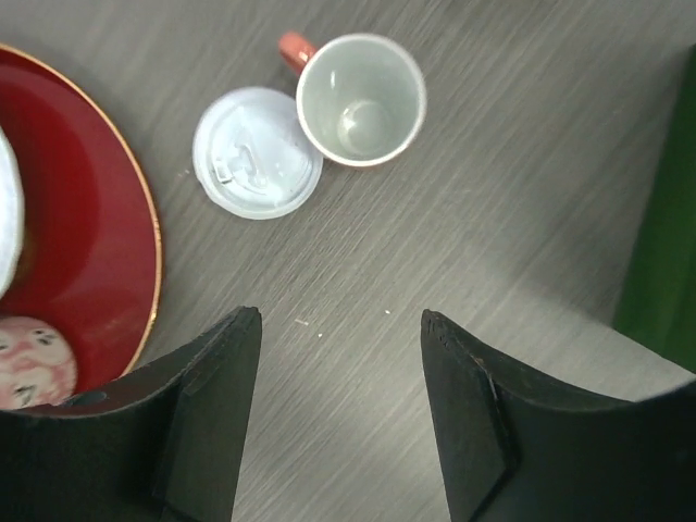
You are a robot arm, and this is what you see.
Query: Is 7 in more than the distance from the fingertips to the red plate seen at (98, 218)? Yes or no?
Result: No.
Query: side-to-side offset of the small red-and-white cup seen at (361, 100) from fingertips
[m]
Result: 0.014 m right.
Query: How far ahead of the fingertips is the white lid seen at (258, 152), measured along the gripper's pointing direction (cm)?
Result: Approximately 18.1 cm.
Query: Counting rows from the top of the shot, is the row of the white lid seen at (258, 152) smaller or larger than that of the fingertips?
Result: Smaller.
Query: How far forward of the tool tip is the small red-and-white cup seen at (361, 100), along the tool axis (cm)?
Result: Approximately 20.1 cm.
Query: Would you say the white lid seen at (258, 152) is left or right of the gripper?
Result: Left.
